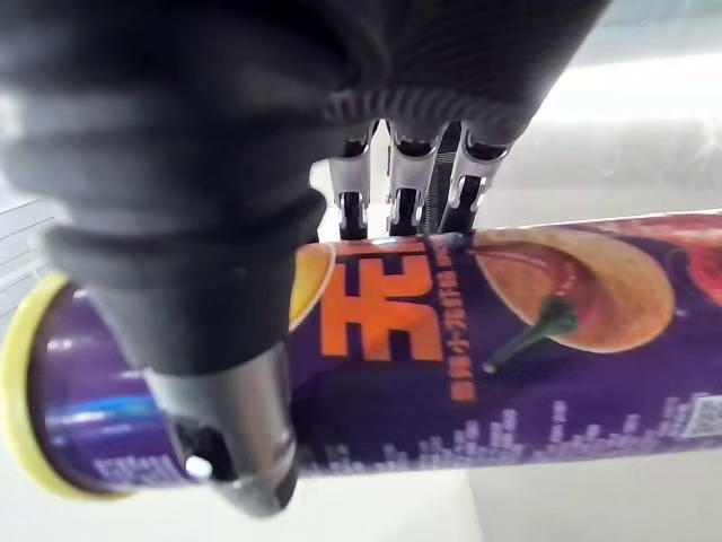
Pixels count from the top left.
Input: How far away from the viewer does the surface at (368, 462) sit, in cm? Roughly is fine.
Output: 9 centimetres
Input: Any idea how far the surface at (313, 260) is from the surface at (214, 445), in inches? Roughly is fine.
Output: 2 inches
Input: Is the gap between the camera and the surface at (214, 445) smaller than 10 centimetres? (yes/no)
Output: Yes
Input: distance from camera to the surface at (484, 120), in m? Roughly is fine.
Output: 0.07 metres
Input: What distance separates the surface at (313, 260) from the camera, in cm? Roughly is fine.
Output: 10 centimetres
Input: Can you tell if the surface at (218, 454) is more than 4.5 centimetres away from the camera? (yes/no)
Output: Yes
